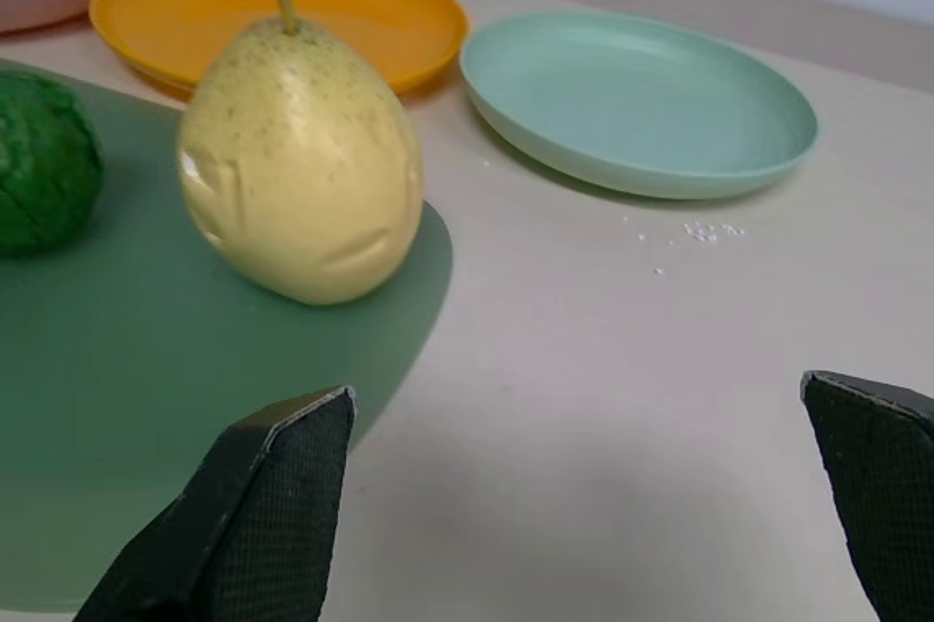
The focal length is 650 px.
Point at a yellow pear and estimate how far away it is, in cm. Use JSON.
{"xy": [299, 154], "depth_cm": 17.5}
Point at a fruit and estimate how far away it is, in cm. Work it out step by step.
Location: (53, 170)
Edge pixels: (52, 80), (52, 247)
Size in the image = 247 − 80 = 167 px
True size ≈ 5.4 cm
Distance from the camera = focal length × true size / size in the image = 650 × 5.4 / 167 = 21.0 cm
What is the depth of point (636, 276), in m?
0.264
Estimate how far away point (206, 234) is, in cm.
19.7
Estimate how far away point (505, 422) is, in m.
0.201
